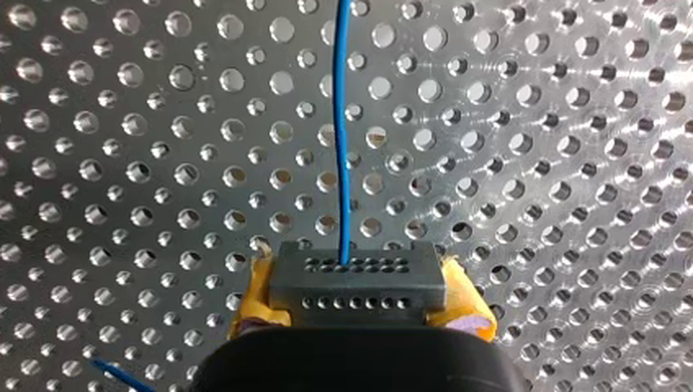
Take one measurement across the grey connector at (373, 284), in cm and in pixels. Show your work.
True span ≈ 4.3 cm
Opposite edges: (270, 284), (443, 284)
Span in pixels = 443 - 270 = 173 px
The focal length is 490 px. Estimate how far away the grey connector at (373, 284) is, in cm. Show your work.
Depth = focal length × true span / span in pixels = 490 × 4.3 / 173 = 12.2 cm
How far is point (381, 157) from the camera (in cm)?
20.9
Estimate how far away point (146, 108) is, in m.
0.202
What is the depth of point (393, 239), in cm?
22.0
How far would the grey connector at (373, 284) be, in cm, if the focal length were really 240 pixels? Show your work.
Depth = focal length × true span / span in pixels = 240 × 4.3 / 173 = 6.0 cm
